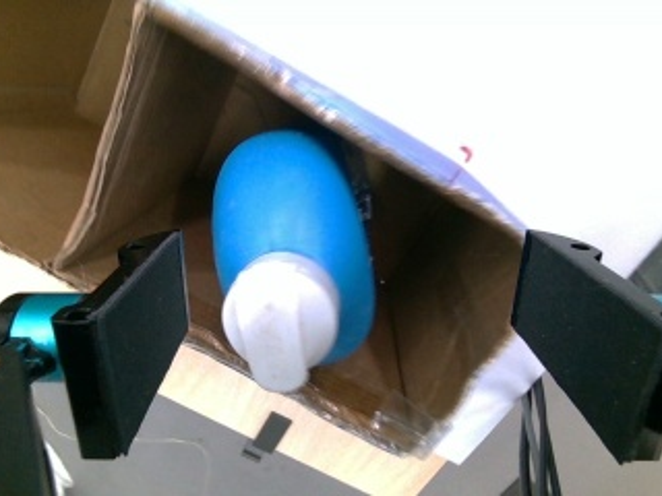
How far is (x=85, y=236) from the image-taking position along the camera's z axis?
15.3 cm

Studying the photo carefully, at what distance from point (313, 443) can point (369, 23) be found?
1.097 feet

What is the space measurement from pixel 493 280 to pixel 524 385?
0.215 meters

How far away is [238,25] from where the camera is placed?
277mm

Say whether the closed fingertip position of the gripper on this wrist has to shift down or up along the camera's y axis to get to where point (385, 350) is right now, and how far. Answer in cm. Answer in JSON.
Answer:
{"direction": "down", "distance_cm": 4.5}

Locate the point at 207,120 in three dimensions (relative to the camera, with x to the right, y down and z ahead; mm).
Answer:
(-73, -76, 264)

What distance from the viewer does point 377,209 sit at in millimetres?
310

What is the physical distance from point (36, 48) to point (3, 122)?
0.152 ft

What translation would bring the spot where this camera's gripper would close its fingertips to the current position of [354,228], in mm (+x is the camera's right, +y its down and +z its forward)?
(3, -14, 35)

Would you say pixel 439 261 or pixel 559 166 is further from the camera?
pixel 559 166

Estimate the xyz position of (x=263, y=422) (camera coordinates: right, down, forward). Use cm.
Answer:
(-5.9, 15.2, 38.8)

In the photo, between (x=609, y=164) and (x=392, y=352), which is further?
(x=609, y=164)

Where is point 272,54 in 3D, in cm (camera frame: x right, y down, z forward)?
(-3.7, -12.2, 28.2)

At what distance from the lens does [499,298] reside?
0.172 m

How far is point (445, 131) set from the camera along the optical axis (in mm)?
293

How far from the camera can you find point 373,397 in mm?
190

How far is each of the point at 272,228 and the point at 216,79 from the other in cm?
13.7

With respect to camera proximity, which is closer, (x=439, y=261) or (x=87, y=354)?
(x=87, y=354)

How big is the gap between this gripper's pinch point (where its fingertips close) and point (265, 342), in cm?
2.9

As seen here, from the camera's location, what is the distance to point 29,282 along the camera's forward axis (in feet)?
1.171

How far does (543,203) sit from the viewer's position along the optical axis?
306 millimetres

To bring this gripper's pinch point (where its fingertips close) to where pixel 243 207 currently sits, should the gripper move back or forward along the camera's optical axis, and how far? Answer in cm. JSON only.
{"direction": "forward", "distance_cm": 3.0}

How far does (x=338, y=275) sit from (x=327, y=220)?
0.018 m

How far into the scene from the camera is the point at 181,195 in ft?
0.869

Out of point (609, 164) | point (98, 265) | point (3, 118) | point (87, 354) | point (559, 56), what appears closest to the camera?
point (87, 354)

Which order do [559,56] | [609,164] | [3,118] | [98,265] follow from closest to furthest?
[98,265], [3,118], [559,56], [609,164]

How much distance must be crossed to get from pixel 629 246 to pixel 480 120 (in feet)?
0.449
